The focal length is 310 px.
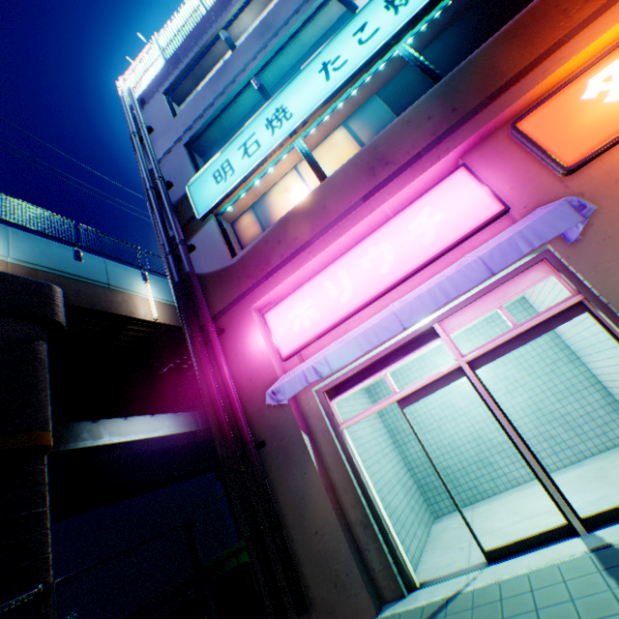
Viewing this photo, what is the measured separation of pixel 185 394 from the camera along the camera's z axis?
15.8m

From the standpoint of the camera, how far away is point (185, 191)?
866cm

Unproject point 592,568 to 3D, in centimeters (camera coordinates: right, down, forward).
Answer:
(293, 268, 321)

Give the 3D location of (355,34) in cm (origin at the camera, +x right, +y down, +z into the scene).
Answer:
(100, -599, 673)

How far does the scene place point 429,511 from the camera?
282 inches

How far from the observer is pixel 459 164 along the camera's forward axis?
5562 millimetres

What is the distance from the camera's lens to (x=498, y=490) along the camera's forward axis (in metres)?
6.64

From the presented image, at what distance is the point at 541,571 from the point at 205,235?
8.38 meters

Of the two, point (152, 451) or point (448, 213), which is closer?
point (448, 213)

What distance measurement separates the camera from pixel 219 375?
21.8 feet

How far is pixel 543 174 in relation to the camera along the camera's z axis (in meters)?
4.77

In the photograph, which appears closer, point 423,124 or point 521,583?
point 521,583

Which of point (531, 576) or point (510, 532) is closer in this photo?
point (531, 576)

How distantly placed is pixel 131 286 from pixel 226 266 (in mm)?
7024

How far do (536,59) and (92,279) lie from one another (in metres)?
13.0

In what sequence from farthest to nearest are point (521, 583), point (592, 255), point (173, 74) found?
point (173, 74), point (592, 255), point (521, 583)

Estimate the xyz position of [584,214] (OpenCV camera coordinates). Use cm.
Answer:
(327, -113, 368)

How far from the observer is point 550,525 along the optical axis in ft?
14.4

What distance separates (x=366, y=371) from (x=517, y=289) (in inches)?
108

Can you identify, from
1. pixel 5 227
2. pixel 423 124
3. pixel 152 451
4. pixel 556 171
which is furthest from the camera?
pixel 152 451

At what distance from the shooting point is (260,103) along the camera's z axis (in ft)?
29.3

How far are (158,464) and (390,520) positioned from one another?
104 feet

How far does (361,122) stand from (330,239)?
3.17 meters
